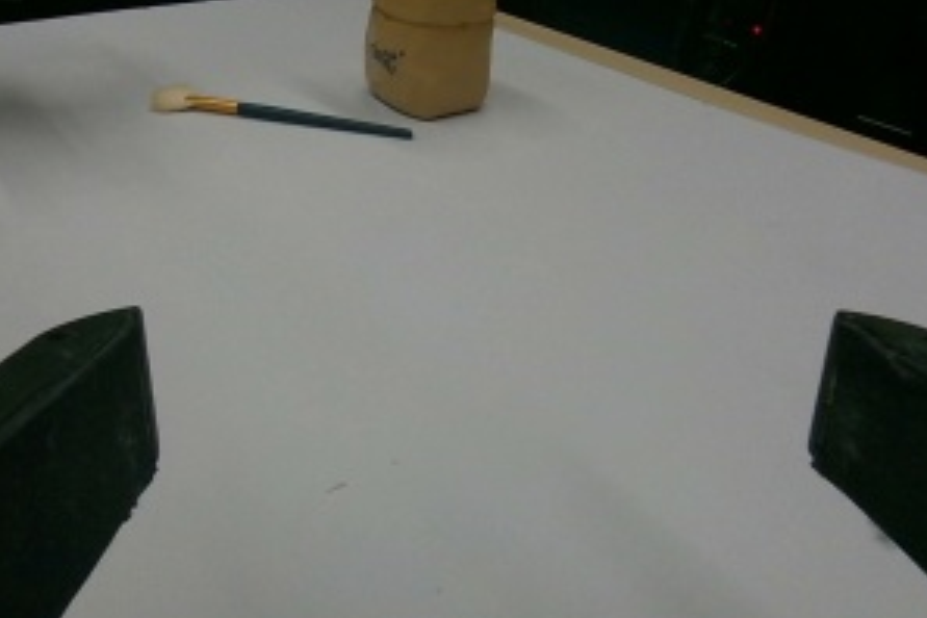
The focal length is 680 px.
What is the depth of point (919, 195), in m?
0.361
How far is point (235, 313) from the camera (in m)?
0.256
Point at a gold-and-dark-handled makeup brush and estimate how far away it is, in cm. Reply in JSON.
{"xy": [173, 98], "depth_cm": 41.3}
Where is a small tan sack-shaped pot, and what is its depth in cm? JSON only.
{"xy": [432, 17], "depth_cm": 38.0}
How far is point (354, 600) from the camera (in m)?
0.167
